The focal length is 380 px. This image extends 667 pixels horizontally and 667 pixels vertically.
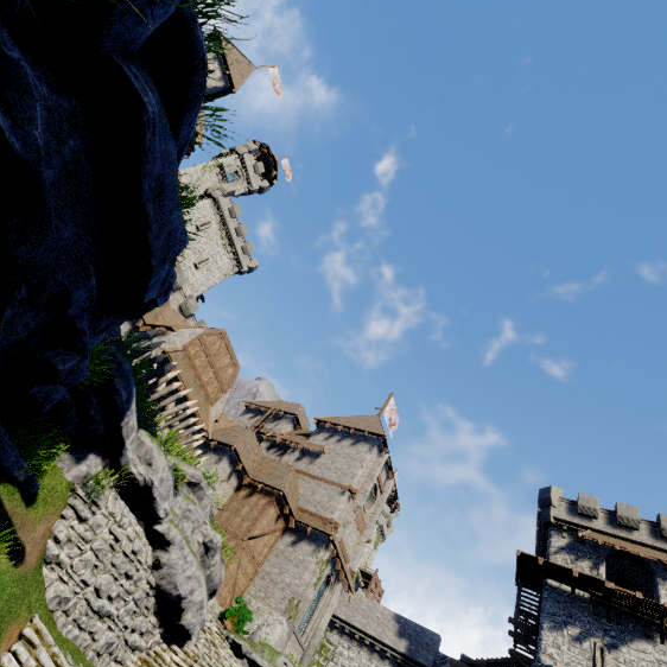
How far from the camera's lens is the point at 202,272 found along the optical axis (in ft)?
151

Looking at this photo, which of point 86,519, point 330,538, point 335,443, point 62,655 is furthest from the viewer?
point 335,443

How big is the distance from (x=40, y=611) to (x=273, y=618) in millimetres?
16672

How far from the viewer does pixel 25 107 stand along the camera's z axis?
286cm

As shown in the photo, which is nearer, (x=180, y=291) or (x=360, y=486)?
(x=360, y=486)

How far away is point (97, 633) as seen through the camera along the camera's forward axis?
980cm

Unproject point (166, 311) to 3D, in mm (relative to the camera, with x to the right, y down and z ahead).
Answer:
(-11004, -1452, 24664)

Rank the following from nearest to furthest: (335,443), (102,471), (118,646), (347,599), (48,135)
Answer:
(48,135)
(102,471)
(118,646)
(335,443)
(347,599)

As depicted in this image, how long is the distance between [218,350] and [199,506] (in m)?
11.7

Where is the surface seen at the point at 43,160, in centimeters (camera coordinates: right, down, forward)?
(-238, -141, 302)

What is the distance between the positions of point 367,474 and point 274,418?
10957 millimetres

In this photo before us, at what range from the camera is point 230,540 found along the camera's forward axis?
2266cm

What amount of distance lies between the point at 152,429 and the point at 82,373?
7823 mm

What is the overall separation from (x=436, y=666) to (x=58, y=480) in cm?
3585

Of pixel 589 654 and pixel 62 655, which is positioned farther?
pixel 589 654

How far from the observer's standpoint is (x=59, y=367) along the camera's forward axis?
16.8 ft

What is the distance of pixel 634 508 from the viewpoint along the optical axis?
3018 centimetres

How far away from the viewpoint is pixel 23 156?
291cm

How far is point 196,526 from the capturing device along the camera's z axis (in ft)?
43.4

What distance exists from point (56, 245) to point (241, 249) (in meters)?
49.3

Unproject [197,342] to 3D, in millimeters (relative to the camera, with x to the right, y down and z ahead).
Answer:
(-8065, 521, 22240)

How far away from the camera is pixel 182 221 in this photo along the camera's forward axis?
15.1 feet

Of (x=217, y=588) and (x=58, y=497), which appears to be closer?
(x=58, y=497)
